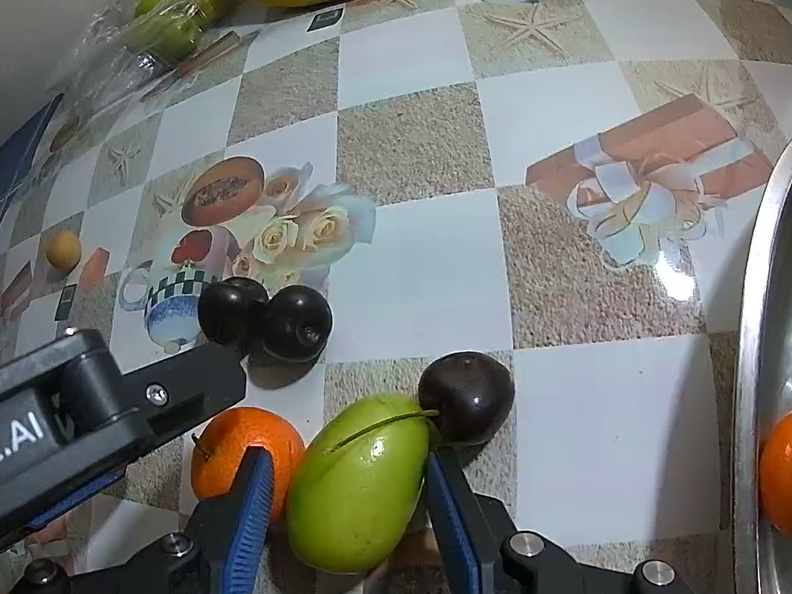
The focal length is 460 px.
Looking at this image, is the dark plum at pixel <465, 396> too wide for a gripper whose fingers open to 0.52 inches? yes
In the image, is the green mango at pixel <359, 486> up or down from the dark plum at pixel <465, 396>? down
